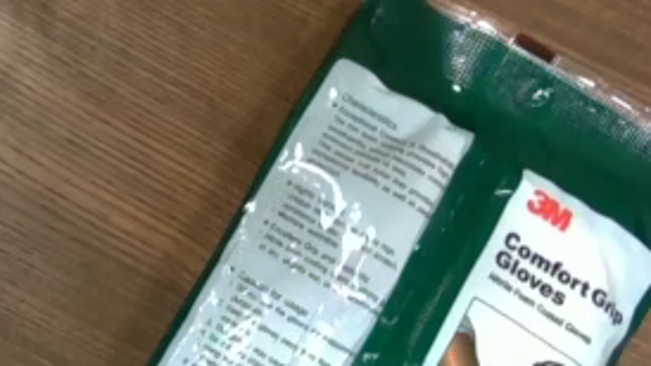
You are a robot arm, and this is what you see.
Prompt: For this image, determine the depth of the point at (302, 310).
Response: The point at (302, 310) lies at roughly 240 millimeters from the camera.

Prompt: Give me the depth of the point at (374, 250).
Response: The point at (374, 250) sits 248 millimeters from the camera.

Prompt: From where this photo was taken, how far away is the point at (276, 298)?
Response: From where the picture was taken, the point at (276, 298) is about 240 millimeters away.

Prompt: Need to know the nearer one: the point at (538, 127) or the point at (345, 324).
Response: Of the point at (538, 127) and the point at (345, 324), the camera is closer to the point at (345, 324).

Prompt: The point at (433, 360) — depth?
Response: The distance between the lens and the point at (433, 360) is 245 millimeters.

